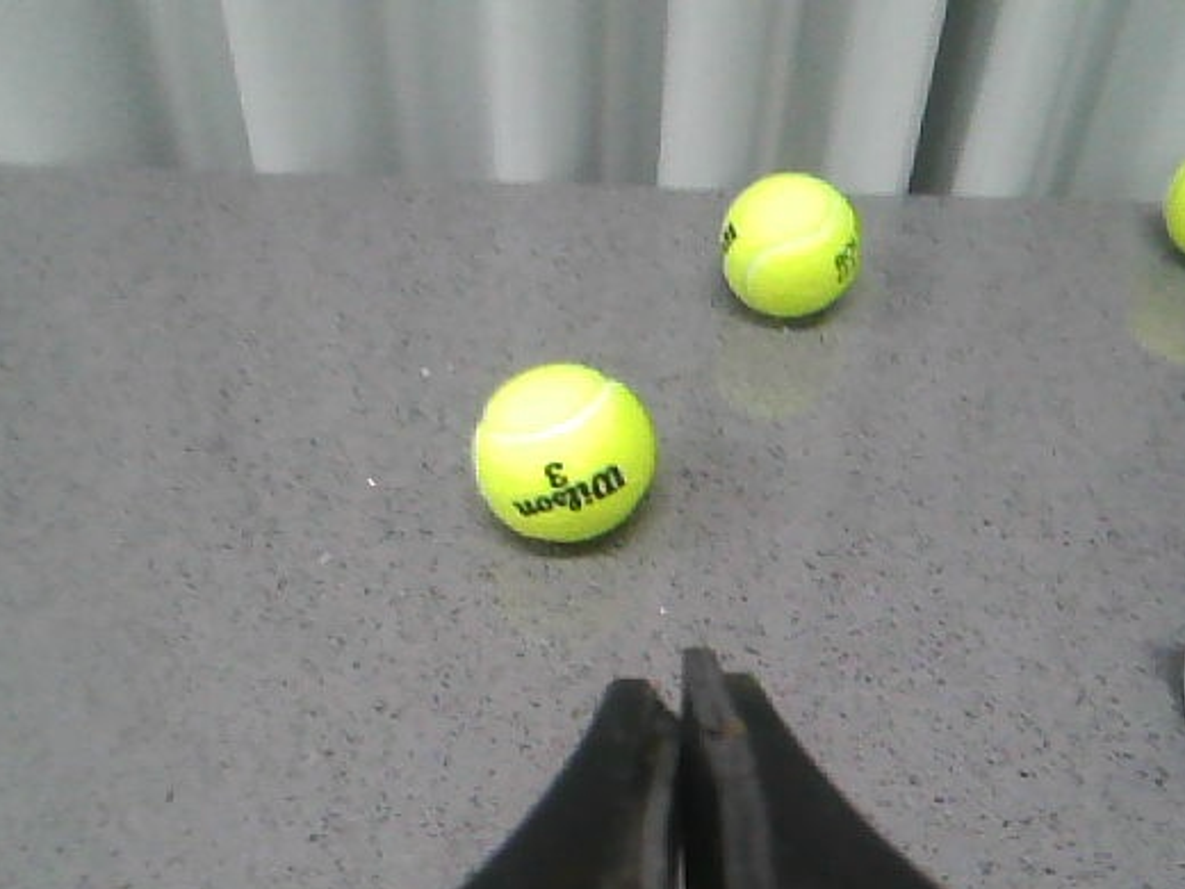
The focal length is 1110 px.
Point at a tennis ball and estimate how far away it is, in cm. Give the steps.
Position in the image: (566, 450)
Edges: (472, 452), (655, 452)
Apparent size = 655 - 472 = 183 px
Physical size ~ 6.7 cm
Depth = focal length * physical size / apparent size = 1110 * 6.7 / 183 = 40.6 cm
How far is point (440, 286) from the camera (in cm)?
56.1
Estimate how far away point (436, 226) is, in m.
0.601
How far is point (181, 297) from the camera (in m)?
0.543
